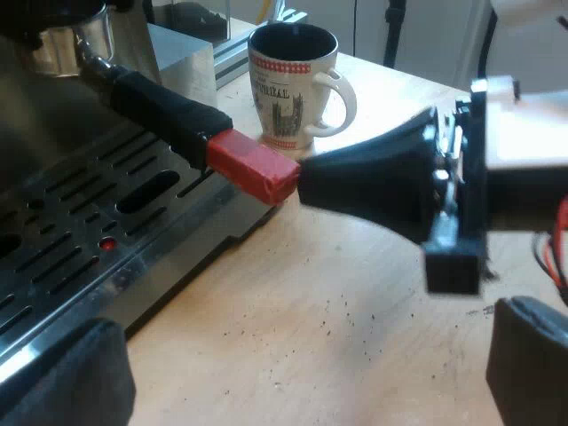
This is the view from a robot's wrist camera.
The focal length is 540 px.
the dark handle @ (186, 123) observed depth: 28.5 cm
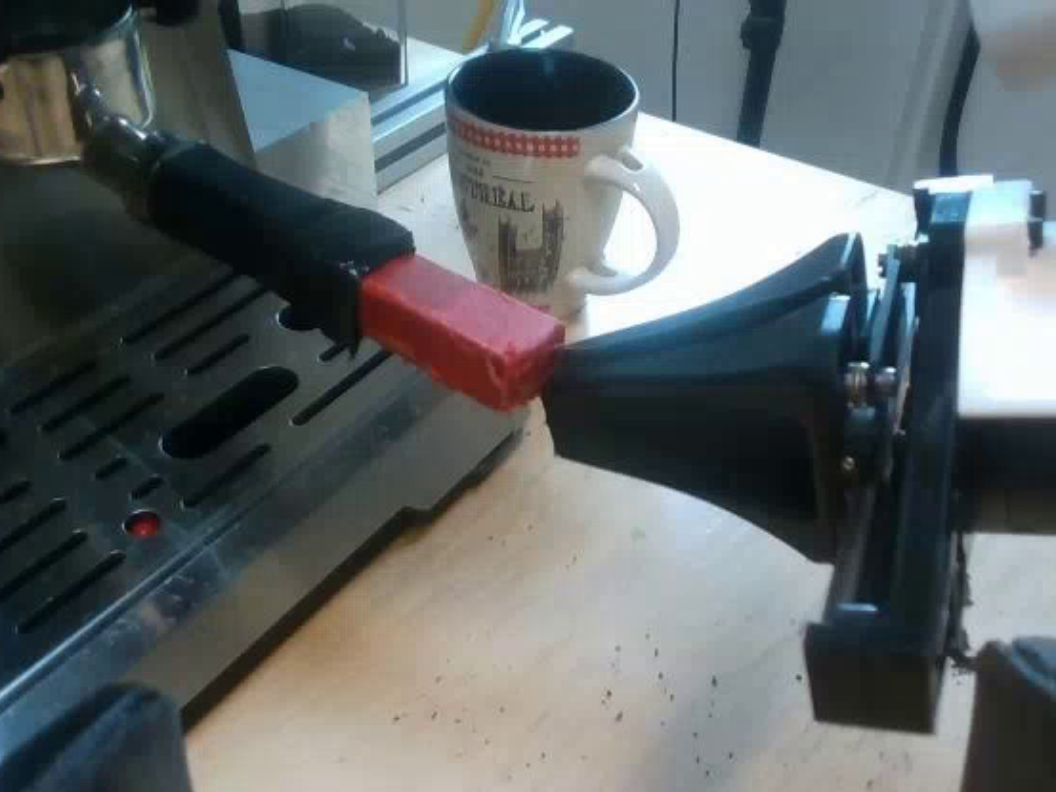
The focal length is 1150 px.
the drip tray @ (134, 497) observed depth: 36.5 cm
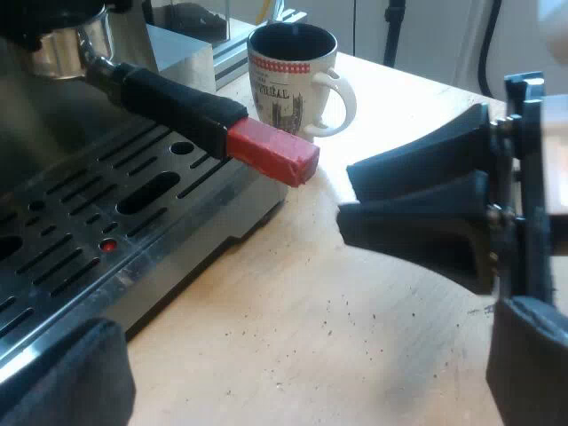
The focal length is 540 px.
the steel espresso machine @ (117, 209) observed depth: 38.1 cm
